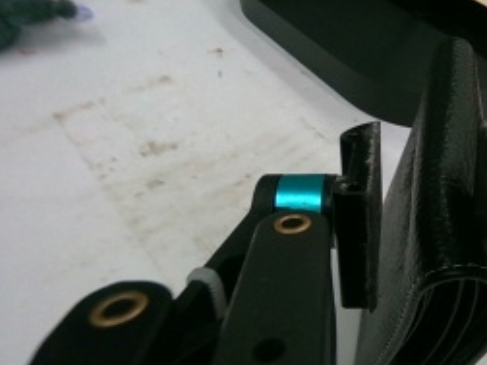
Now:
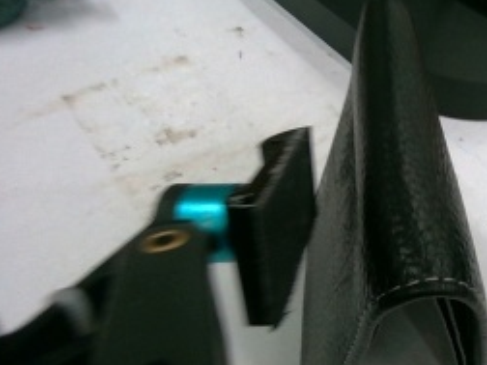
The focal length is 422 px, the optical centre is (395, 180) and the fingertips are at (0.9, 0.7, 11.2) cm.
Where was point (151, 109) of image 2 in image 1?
[136, 124]
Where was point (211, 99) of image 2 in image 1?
[192, 114]
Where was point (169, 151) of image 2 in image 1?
[152, 162]
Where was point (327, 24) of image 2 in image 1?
[300, 44]
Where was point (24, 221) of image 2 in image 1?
[18, 226]
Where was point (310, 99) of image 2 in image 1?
[283, 113]
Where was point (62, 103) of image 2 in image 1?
[53, 120]
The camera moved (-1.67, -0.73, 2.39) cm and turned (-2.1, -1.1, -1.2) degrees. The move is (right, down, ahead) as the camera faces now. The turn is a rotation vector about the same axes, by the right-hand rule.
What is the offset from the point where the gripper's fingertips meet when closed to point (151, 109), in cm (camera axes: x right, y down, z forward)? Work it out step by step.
Match in image 1: (136, 124)
Lens distortion: small
With the camera's turn undone = (136, 124) rotated by (2.1, 1.1, 1.2) degrees = (147, 104)
Parallax in y = 104 - 109 = -5 px, too small to triangulate
Estimated depth ~ 24.8 cm
Right of the camera ~ -14.5 cm
Down from the camera ~ -4.3 cm
From the fingertips = (right, down, depth) - fingertips = (-14.5, -4.3, 24.8) - (0.9, 0.7, 11.2) = (-15.4, -5.0, 13.6) cm
If I closed now, would that point be between the fingertips? no
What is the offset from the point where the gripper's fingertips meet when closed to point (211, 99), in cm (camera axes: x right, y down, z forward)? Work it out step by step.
Match in image 1: (192, 114)
Lens distortion: small
With the camera's turn undone = (192, 114) rotated by (2.1, 1.1, 1.2) degrees = (202, 95)
Parallax in x = 202 - 211 = -9 px, too small to triangulate
Estimated depth ~ 25.7 cm
Right of the camera = (x - centre x) * depth / focal length = (211 - 395) * 25.7 / 422 = -11.2 cm
Down from the camera = (y - centre y) * depth / focal length = (99 - 180) * 25.7 / 422 = -4.9 cm
From the fingertips = (right, down, depth) - fingertips = (-11.2, -4.9, 25.7) - (0.9, 0.7, 11.2) = (-12.1, -5.6, 14.5) cm
If I closed now, would that point be between the fingertips? no
